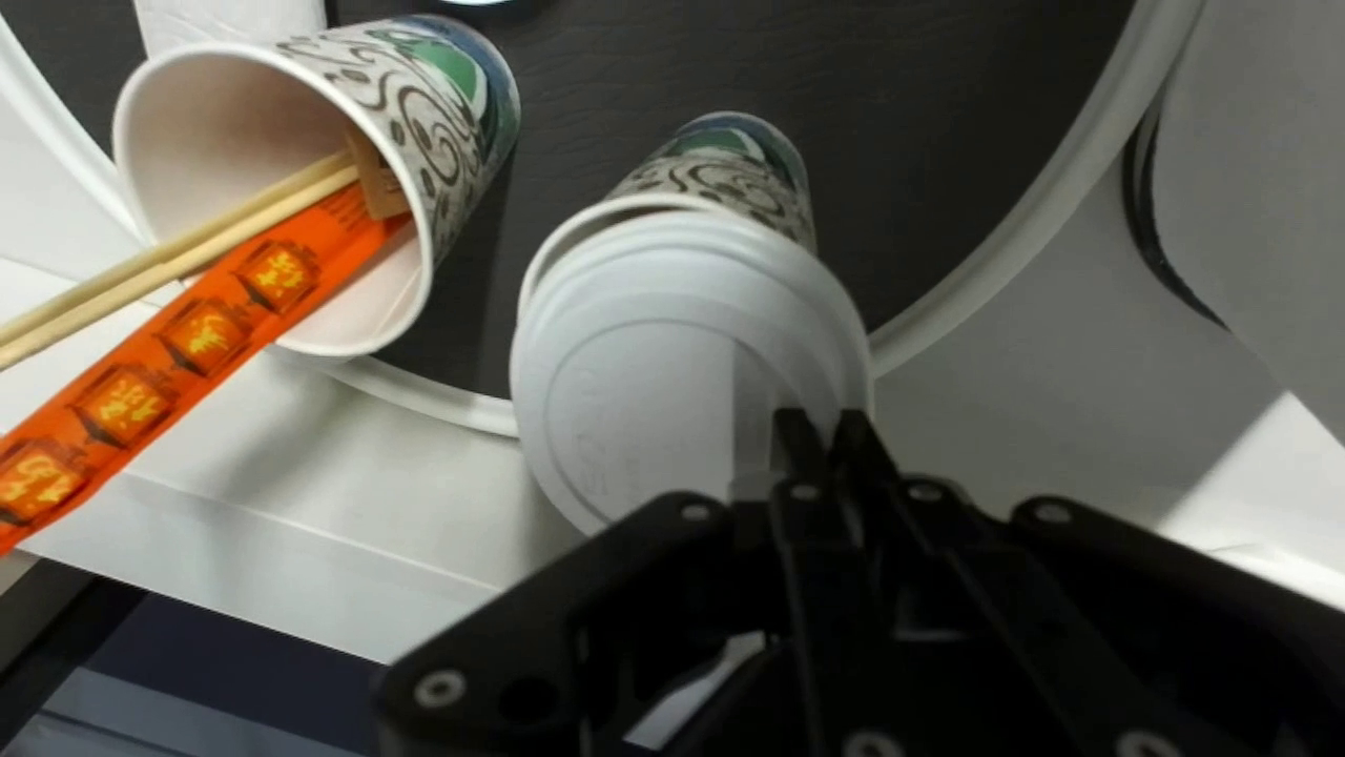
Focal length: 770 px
**Question:** Tell me the width of the lid in the real world. Answer in millimeters. Roughly is fine.
**Answer:** 84

**Question:** In this picture, how far from the camera is the orange packet in millimeters? Roughly is fine.
**Answer:** 216

**Question:** Give the 3D distance separating the orange packet near [201, 341] and the cup near [737, 175]. Answer in millimeters. Roughly is fine.
**Answer:** 157

